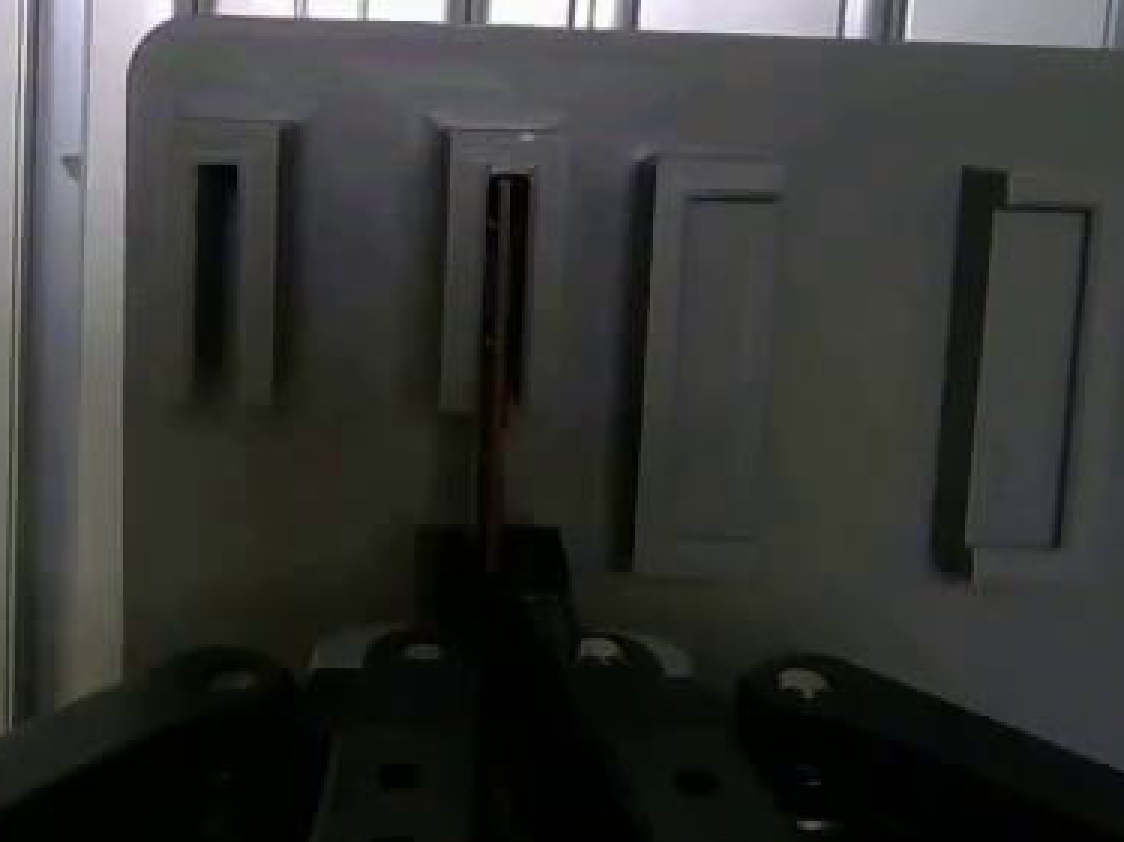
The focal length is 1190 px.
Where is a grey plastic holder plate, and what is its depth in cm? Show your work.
Location: (879, 319)
Opposite edges: (731, 669), (755, 40)
Apparent size = √((755 - 731)² + (669 - 40)²) = 629 px
Real size ≈ 9.1 cm
Distance from the camera = focal length · real size / apparent size = 1190 · 9.1 / 629 = 17.2 cm
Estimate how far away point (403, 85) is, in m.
0.162
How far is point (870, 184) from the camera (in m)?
0.165
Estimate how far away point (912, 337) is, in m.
0.167
